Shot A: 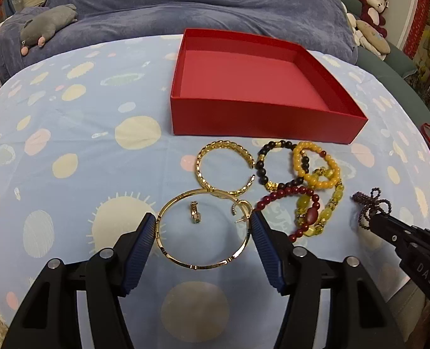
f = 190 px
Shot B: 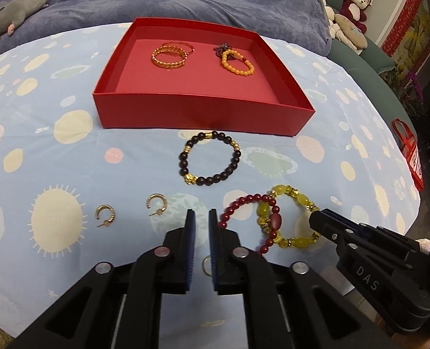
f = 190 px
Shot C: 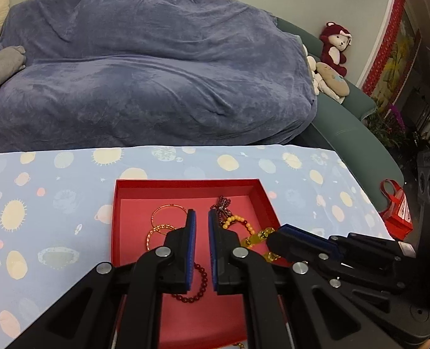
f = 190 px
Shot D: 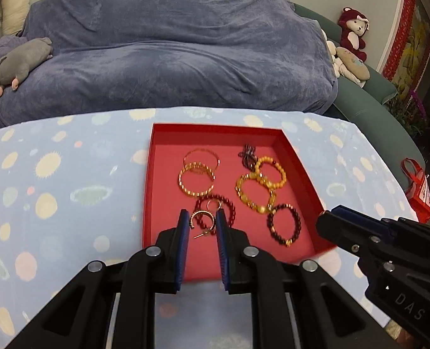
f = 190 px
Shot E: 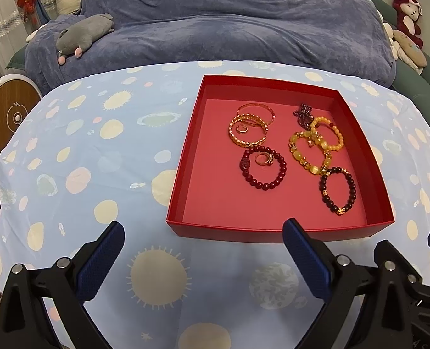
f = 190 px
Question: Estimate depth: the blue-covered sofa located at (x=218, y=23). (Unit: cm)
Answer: 74.5

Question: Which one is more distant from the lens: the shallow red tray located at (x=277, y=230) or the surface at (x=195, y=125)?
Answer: surface at (x=195, y=125)

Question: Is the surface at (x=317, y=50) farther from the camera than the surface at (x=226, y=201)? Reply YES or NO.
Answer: YES.

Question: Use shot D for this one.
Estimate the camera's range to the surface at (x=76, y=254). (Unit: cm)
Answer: 19.1

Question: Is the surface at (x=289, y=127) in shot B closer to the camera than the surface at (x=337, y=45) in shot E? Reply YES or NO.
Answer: YES.

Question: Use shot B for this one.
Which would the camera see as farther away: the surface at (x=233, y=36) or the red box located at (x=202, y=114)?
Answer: surface at (x=233, y=36)

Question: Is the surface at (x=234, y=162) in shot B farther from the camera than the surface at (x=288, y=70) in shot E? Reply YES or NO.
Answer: NO.

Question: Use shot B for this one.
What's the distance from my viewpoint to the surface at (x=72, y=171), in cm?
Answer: 15.1

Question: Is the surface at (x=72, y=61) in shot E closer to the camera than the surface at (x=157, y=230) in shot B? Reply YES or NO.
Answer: NO.

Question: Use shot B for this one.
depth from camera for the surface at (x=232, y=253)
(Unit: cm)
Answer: 8.2

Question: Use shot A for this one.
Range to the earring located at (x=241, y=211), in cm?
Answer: 16.3

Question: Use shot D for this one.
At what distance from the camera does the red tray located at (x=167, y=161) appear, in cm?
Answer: 31.9

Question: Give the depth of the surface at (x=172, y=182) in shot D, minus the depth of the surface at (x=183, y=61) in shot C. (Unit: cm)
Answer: -65.9

